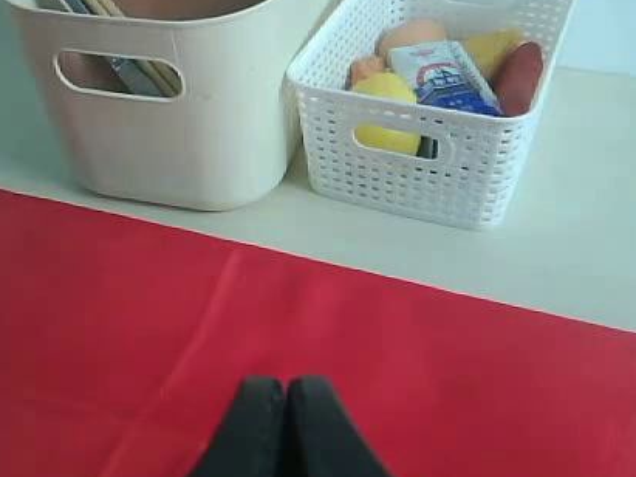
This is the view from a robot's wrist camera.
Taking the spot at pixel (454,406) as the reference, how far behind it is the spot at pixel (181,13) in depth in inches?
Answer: 5.0 in
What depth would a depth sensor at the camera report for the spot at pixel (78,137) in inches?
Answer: 18.6 in
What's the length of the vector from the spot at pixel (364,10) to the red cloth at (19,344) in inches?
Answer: 13.0 in
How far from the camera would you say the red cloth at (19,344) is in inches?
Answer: 16.2 in
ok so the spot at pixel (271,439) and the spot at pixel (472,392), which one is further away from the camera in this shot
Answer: The spot at pixel (472,392)
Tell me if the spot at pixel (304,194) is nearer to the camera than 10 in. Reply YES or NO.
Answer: NO
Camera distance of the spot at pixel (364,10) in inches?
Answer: 21.8 in
